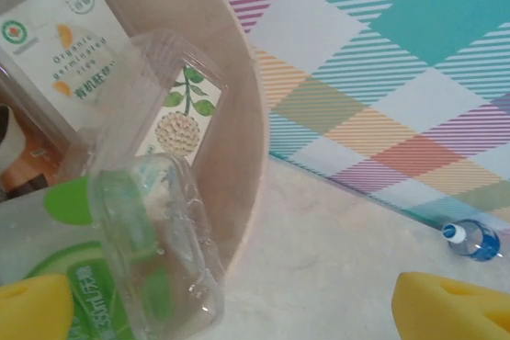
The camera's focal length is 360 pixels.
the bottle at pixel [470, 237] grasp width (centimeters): 6.4
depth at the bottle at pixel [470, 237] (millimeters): 626
